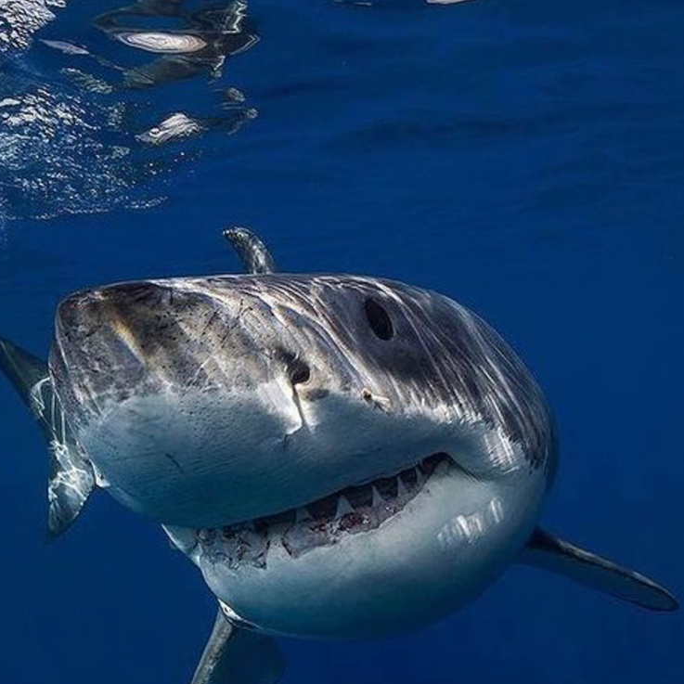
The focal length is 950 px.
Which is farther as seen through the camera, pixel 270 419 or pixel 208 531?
pixel 208 531

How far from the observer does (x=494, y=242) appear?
29.3m

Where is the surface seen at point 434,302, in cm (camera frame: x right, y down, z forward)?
(34, -15, 351)

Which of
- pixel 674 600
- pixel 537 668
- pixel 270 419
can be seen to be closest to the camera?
pixel 270 419

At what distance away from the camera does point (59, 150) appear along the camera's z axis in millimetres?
15637

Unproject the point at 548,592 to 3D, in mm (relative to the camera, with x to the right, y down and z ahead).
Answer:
(6107, 7427, 27881)

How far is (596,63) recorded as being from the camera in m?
14.0

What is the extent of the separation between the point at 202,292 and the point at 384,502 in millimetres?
906

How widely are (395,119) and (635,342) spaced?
6636 centimetres

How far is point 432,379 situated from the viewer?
275 cm

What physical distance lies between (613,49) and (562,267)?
23385 millimetres

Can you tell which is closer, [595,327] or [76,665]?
[76,665]

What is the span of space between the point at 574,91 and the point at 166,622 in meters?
29.6

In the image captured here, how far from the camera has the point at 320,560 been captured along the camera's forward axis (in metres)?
2.65

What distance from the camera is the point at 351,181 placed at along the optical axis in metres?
19.6

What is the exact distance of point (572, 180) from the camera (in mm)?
21559

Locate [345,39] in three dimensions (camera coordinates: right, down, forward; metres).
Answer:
(0.05, -3.85, 12.32)

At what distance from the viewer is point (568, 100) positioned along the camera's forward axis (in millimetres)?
15616

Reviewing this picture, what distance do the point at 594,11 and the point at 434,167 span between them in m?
7.13

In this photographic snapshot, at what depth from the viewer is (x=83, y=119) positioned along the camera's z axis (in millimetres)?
14278

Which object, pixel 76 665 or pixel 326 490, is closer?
pixel 326 490

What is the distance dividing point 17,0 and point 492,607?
74.8 feet

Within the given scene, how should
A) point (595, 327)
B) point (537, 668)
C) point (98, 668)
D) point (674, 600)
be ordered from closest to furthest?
point (674, 600) → point (537, 668) → point (98, 668) → point (595, 327)
